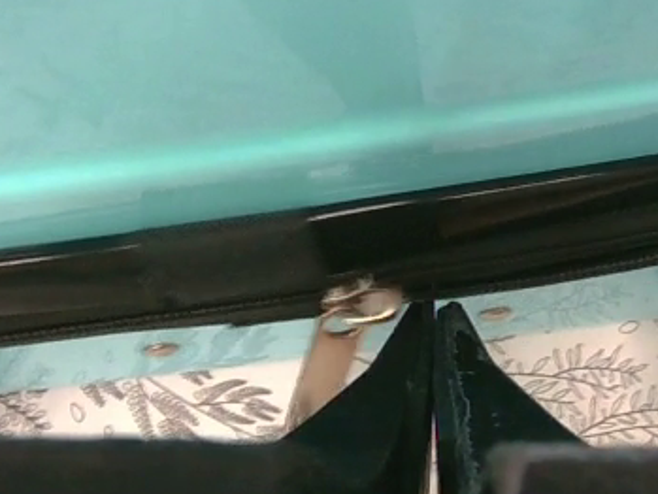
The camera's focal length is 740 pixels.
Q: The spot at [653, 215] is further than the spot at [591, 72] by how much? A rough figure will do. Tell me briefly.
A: About 3 cm.
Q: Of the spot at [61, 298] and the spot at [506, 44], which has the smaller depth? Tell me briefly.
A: The spot at [506, 44] is closer.
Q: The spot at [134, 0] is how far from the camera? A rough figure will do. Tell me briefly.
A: About 9 cm.
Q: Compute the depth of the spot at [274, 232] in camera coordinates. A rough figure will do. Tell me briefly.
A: The spot at [274, 232] sits about 13 cm away.
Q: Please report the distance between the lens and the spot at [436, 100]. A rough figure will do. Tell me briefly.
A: I'd say 11 cm.
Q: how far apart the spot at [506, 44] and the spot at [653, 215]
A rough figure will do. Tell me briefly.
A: Approximately 5 cm.
